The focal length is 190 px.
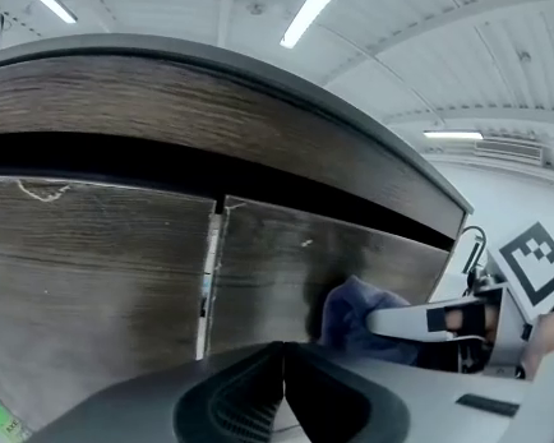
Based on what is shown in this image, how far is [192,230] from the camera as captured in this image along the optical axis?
0.126 meters

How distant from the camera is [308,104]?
0.417 ft

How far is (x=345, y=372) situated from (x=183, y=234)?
123mm

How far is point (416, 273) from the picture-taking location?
0.242 m

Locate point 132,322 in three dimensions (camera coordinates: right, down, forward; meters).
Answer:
(-0.119, 0.078, 0.122)

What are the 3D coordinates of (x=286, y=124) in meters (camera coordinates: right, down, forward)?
(0.006, -0.066, 0.126)

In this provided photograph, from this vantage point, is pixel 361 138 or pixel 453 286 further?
pixel 453 286

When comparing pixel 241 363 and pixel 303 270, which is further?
pixel 303 270

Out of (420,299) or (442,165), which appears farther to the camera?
(442,165)

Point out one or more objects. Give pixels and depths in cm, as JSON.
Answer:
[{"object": "cloth", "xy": [358, 313], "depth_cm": 16.7}]

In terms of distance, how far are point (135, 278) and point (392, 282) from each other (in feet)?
0.921

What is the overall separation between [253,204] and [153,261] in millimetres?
81

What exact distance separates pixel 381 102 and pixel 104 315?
4.668 meters

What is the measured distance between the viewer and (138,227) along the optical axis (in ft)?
0.367

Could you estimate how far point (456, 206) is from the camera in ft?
0.771

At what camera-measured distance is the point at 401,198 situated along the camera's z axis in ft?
0.597

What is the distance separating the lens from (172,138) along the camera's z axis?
0.344 ft

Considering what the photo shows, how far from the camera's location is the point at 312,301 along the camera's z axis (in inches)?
7.17
